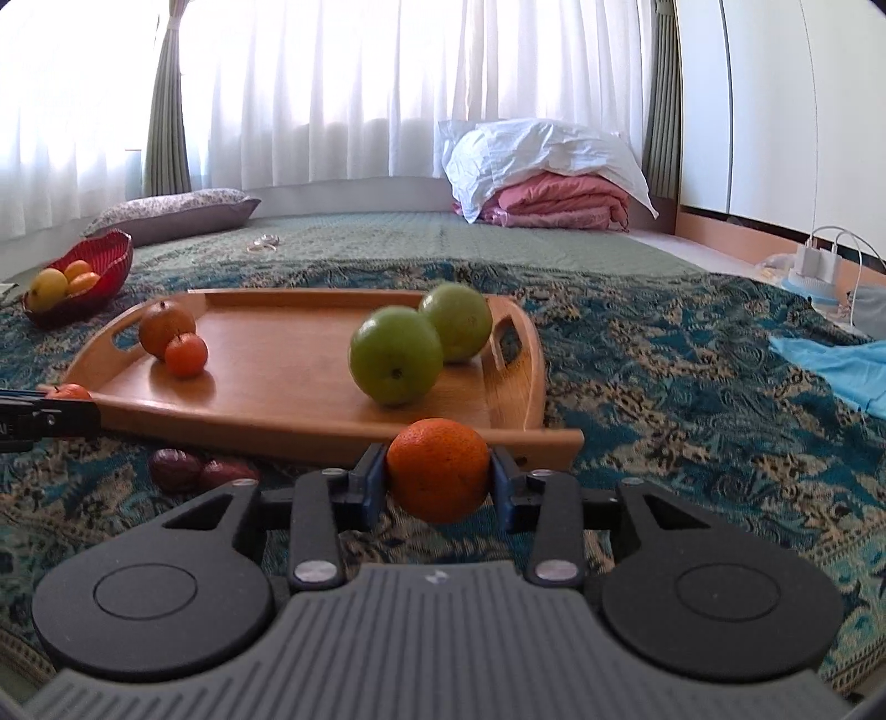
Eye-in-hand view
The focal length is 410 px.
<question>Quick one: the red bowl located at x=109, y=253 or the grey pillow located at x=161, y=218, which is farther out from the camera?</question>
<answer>the grey pillow</answer>
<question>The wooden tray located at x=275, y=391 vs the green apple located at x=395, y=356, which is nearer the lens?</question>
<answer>the green apple</answer>
